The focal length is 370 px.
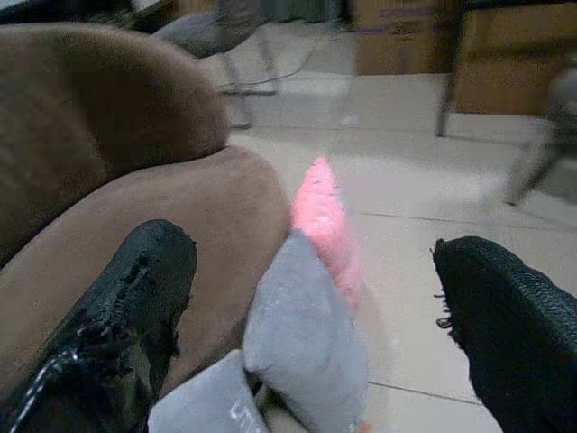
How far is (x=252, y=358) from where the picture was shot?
0.496 m

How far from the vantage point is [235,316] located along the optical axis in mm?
580

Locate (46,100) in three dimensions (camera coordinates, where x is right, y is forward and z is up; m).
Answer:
(-0.509, 0.778, 0.241)

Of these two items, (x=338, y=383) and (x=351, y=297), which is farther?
(x=351, y=297)

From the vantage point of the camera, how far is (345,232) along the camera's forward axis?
30.53 inches

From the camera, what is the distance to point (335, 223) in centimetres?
74.4

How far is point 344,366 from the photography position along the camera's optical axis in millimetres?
606

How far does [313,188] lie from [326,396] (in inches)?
15.89

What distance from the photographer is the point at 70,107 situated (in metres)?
0.806

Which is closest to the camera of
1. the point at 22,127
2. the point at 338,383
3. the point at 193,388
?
the point at 193,388

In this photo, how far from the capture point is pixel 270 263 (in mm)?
654

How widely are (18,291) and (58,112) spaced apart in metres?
0.388

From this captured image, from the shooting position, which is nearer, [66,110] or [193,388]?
[193,388]

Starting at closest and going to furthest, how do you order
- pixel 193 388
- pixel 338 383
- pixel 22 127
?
1. pixel 193 388
2. pixel 338 383
3. pixel 22 127

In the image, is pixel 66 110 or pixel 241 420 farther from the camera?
pixel 66 110

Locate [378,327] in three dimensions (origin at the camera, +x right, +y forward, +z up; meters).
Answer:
(0.227, 0.913, -0.281)

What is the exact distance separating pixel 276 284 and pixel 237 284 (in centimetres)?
6.5

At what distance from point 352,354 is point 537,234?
75.7 centimetres

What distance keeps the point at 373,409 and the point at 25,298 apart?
2.298ft

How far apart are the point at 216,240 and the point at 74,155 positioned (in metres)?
0.434

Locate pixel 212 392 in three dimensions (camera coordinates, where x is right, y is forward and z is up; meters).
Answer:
(-0.095, 0.468, -0.228)

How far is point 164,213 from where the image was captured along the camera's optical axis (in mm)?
723

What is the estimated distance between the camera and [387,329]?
90.3 cm
